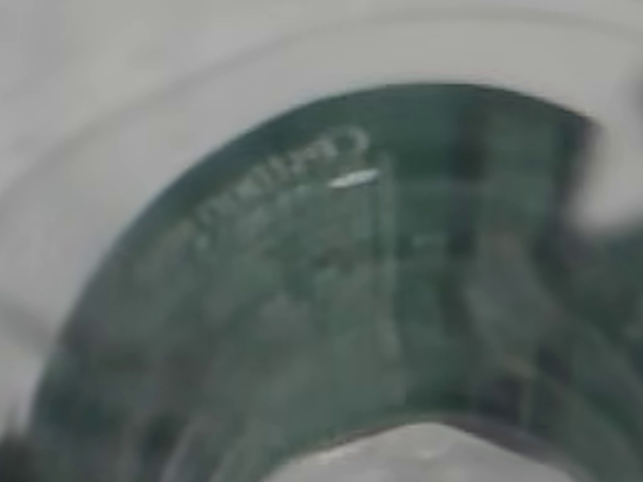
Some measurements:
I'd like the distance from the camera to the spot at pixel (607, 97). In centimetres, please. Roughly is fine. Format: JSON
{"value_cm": 34}

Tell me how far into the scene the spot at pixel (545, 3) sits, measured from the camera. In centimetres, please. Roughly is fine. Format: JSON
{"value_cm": 38}

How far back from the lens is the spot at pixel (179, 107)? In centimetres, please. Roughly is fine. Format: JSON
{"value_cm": 33}

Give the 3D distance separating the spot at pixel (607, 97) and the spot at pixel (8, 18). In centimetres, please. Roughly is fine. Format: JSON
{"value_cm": 17}

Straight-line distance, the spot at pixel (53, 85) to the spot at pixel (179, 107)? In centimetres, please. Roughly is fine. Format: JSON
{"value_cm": 3}

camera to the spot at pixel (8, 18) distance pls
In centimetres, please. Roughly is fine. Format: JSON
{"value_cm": 35}

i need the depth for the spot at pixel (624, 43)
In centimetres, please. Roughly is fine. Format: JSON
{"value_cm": 36}

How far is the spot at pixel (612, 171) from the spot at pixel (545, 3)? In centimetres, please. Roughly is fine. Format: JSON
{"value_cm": 8}

